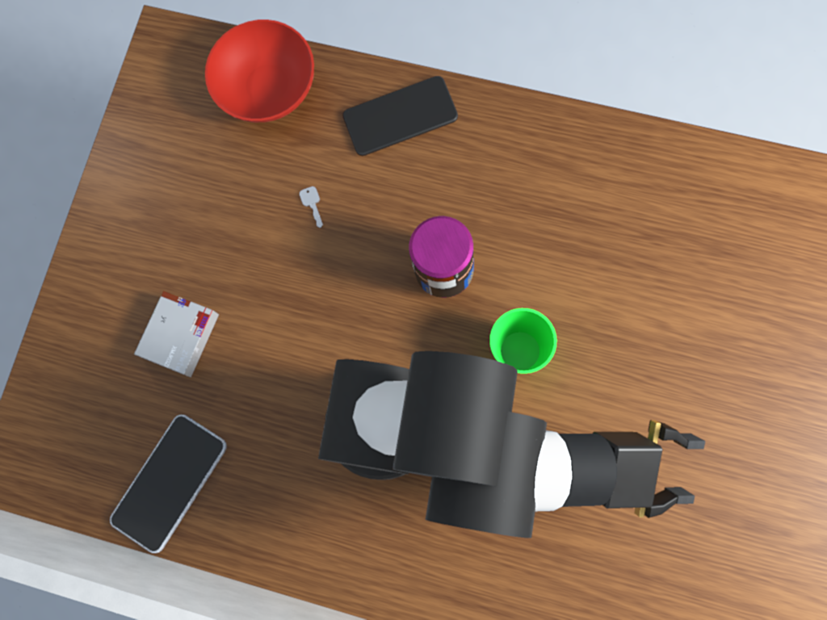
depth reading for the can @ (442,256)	100 cm.
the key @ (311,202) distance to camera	114 cm.
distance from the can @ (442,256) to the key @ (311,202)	23 cm.
